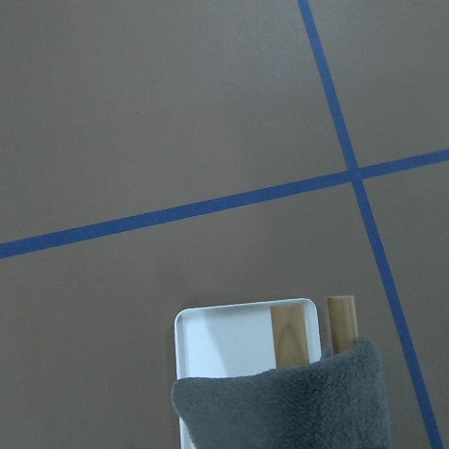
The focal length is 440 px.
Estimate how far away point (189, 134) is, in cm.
33.6
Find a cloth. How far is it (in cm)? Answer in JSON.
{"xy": [325, 406], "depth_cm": 16.9}
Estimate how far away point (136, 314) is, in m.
0.305
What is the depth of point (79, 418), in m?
0.287
